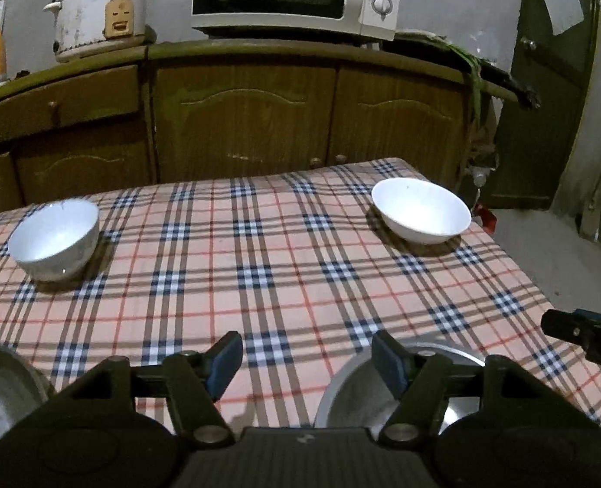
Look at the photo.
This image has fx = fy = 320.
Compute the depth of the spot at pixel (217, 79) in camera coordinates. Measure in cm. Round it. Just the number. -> 56
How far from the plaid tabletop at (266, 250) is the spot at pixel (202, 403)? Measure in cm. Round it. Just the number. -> 33
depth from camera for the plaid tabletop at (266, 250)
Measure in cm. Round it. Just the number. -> 40
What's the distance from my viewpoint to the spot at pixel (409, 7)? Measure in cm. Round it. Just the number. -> 90
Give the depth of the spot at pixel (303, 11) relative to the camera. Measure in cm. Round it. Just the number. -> 57
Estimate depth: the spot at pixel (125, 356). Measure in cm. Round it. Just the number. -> 26
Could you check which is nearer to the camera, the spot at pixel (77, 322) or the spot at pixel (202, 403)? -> spot at pixel (202, 403)
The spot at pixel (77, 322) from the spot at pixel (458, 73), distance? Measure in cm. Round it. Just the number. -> 83
